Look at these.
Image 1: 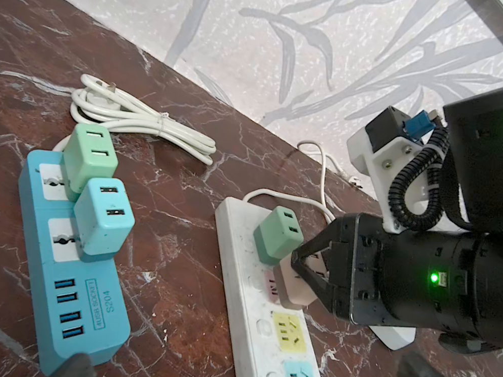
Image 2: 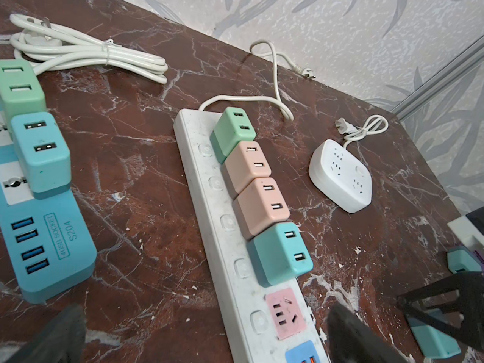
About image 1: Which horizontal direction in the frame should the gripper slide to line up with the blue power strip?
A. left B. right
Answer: A. left
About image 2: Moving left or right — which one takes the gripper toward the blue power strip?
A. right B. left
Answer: B. left
